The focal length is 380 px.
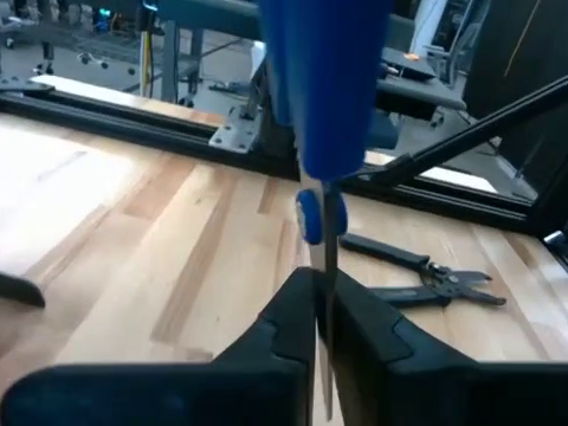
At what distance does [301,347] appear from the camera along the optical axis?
62 millimetres

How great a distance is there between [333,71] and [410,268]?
13.53 inches

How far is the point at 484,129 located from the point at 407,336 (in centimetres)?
43.9

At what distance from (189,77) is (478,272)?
127.15 inches

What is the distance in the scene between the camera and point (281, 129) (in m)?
0.464

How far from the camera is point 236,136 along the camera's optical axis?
1.675ft

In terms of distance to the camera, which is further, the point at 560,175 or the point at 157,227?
the point at 560,175

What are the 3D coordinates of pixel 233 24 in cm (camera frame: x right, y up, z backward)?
(-11.3, 42.3, -85.8)

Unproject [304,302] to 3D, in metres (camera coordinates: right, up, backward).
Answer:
(0.004, -0.019, -0.081)

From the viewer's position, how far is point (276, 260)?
343 mm

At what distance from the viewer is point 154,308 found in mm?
269

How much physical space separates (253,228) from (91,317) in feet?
0.559

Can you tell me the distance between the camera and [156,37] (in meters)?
1.007

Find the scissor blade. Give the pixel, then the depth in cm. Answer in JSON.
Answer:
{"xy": [320, 225], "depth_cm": 8.2}

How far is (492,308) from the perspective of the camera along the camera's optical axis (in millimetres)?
350

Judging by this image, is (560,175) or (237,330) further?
(560,175)

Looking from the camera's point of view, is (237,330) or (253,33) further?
(253,33)

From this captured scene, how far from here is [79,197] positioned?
0.363 meters
